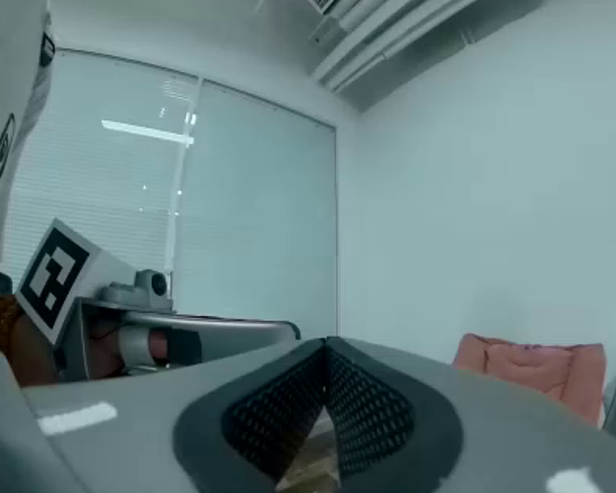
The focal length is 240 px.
Query: Along the optical axis, what's the offset from the surface at (149, 255) to the surface at (404, 86)? Write numbers in words.
Result: forty-eight centimetres
Query: Along the optical axis, what's the offset from the surface at (512, 255) to the surface at (163, 79)? Write numbers in words.
Result: nineteen centimetres
Query: Where along the depth axis is the surface at (413, 168), counting from the camera? Write numbers in words.
Result: one hundred sixty-six centimetres
